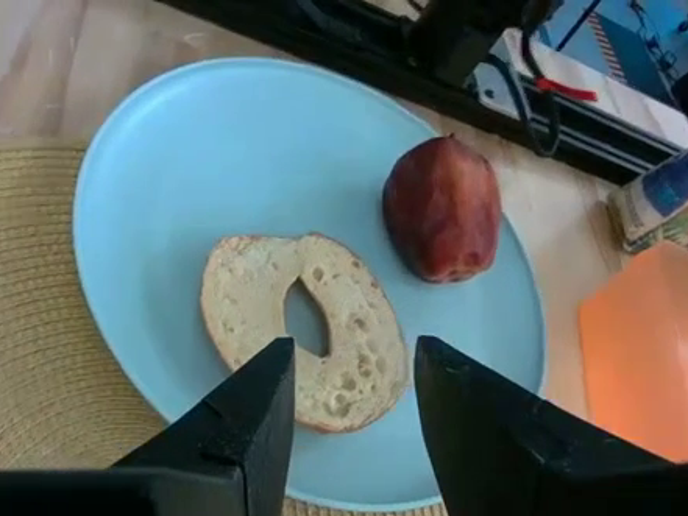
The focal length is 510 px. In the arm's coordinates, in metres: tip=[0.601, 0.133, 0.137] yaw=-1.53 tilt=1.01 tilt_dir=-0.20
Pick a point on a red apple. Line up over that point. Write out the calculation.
Red apple: at (443, 206)
Going straight down, the gripper lands at: (234, 486)
Offset right in the picture ≈ 0.088 m
Offset up in the picture ≈ 0.138 m
Picture right, in the arm's axes = (cos(yaw), sin(yaw)) = (cos(-1.53), sin(-1.53)) = (0.041, -0.999)
Picture up, in the arm's axes = (-sin(yaw), cos(yaw)) = (0.999, 0.041)
Move = offset right × picture right + offset up × picture up = 0.088 × (0.041, -0.999) + 0.138 × (0.999, 0.041) = (0.141, -0.082) m
New position = tip + move = (0.601, 0.133) + (0.141, -0.082) = (0.742, 0.051) m
Length of the move = √(0.141² + (-0.082)²) = 0.163 m
Lined up already (within 0.02 m)? 0.163 ≥ 0.02, so no
